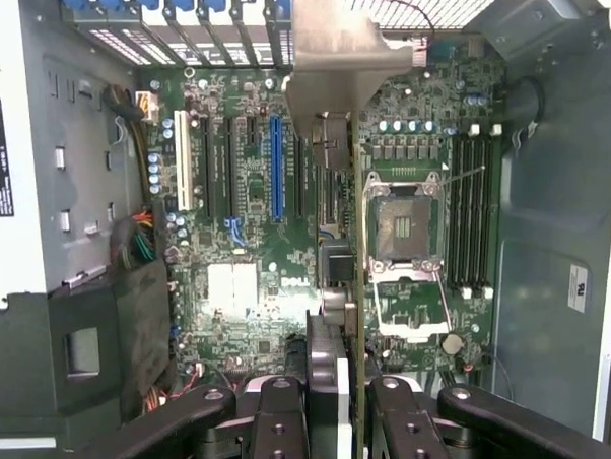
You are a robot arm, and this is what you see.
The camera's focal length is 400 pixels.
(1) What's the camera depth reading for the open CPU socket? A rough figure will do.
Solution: roughly 368 mm
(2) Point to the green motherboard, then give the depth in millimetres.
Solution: (250, 234), 368 mm
